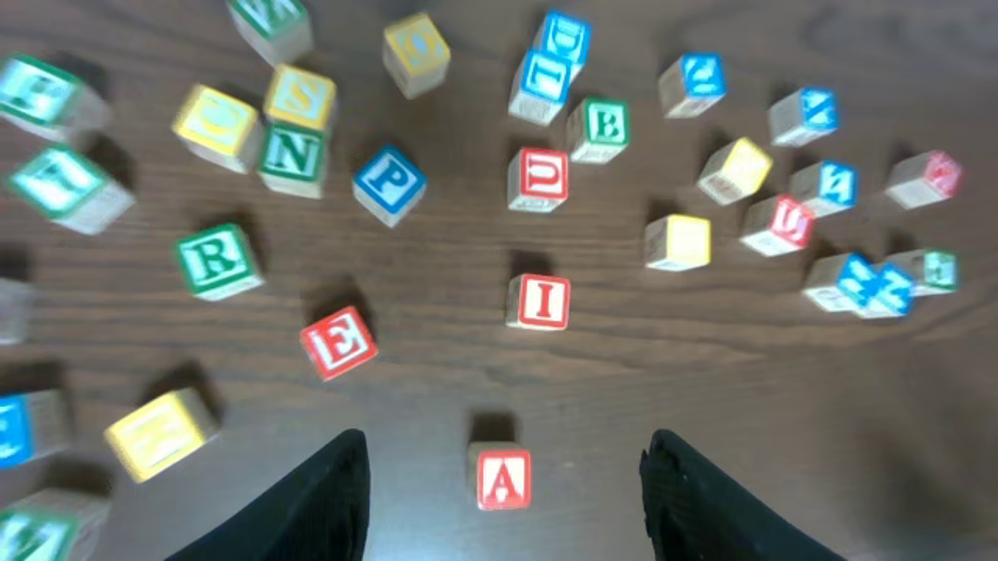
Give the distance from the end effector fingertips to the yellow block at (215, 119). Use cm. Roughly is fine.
25 centimeters.
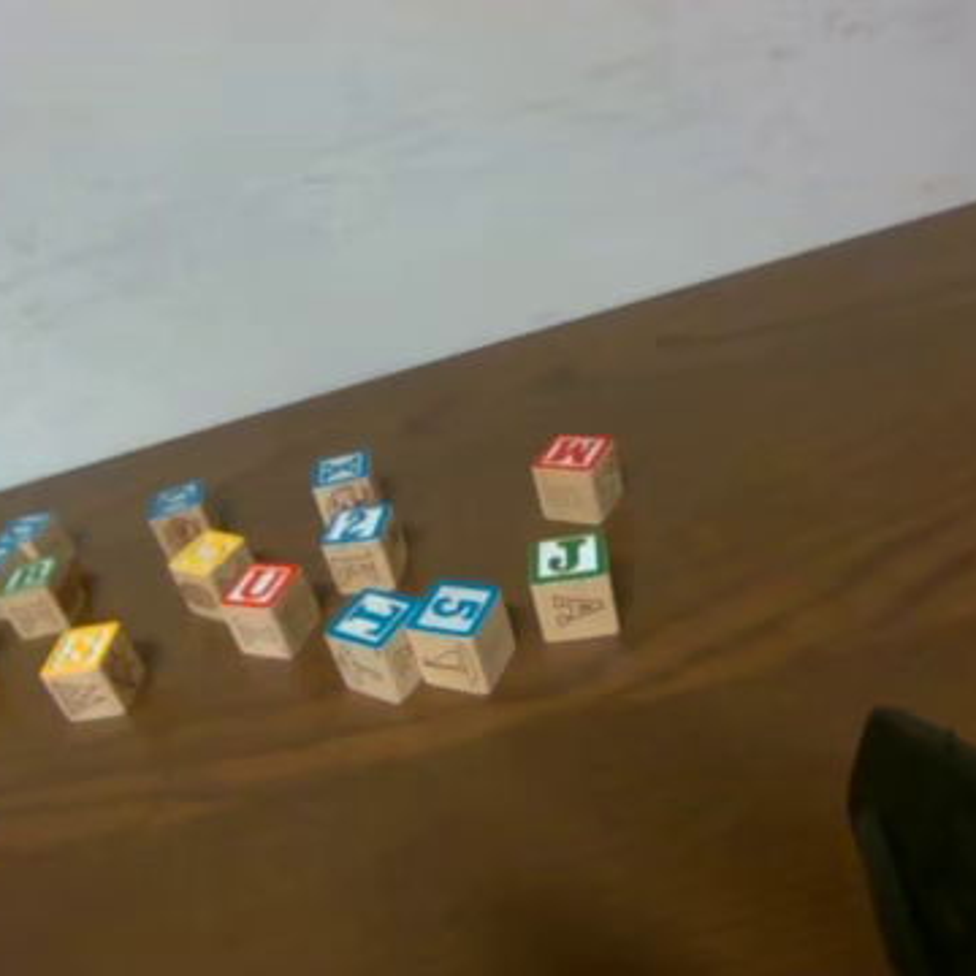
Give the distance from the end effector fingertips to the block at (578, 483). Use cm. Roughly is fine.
32 centimeters.
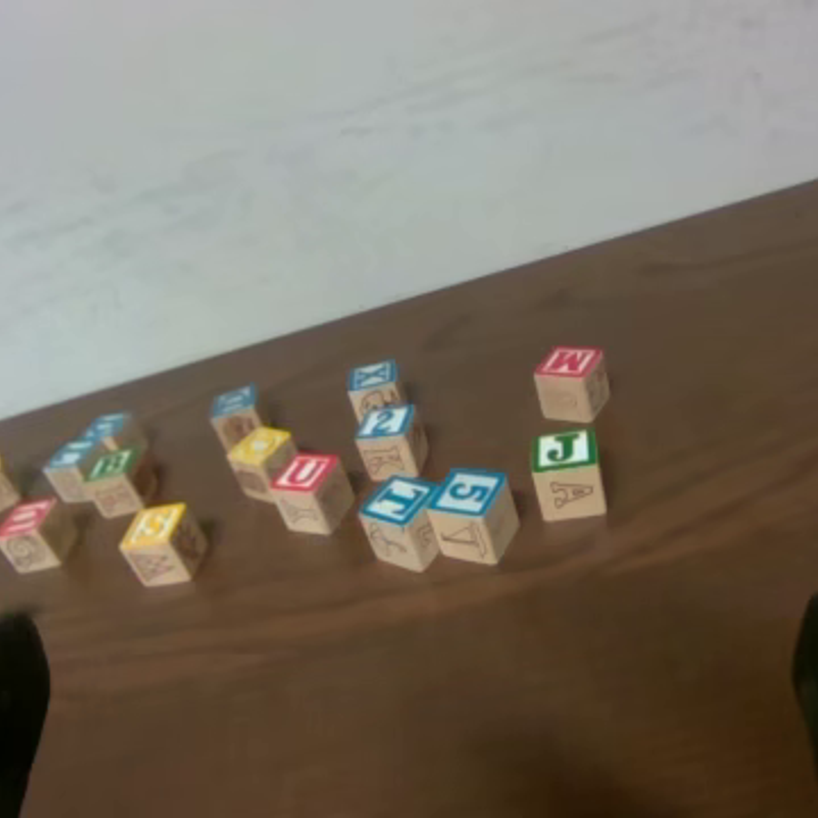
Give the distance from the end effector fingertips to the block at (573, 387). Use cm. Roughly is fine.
32 centimeters.
